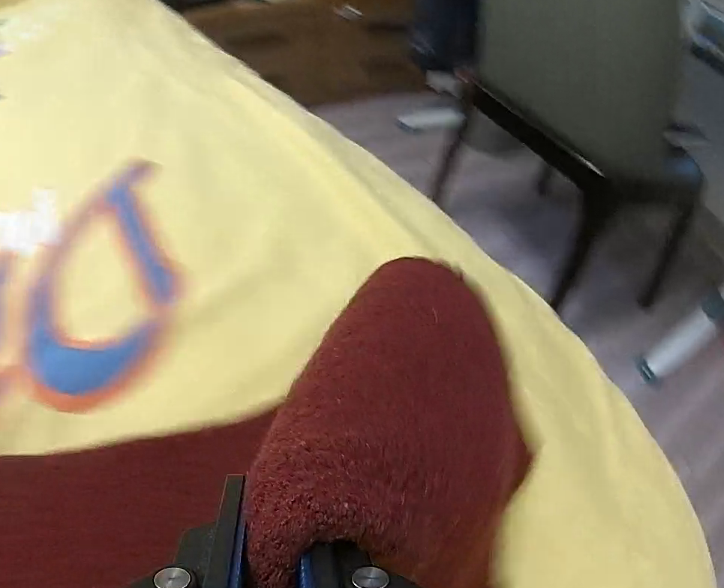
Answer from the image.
Input: Find which of the spot at pixel (142,226) and the spot at pixel (593,326) lies farther from the camera.
1: the spot at pixel (142,226)
2: the spot at pixel (593,326)
Output: 2
Input: Which is closer to where the photo was taken from, the spot at pixel (80,410) or the spot at pixel (94,179)?
1: the spot at pixel (80,410)
2: the spot at pixel (94,179)
Output: 1
Input: Need depth of the spot at pixel (657,342) from the camera.
1: 217.0 cm
2: 24.2 cm
3: 104.5 cm
4: 50.3 cm
Output: 3
